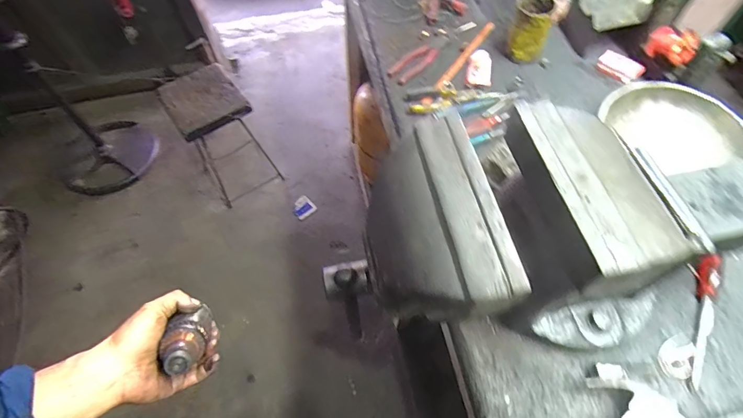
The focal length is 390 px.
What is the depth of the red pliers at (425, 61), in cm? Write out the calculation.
Edges: (390, 77), (446, 37)
True span parallel to the image plane ≈ 15.3 cm
Span in pixels = √((446 − 390)² + (77 − 37)²) = 69 px
Distance = focal length × true span ÷ span in pixels = 390 × 15.3 ÷ 69 = 86.5 cm
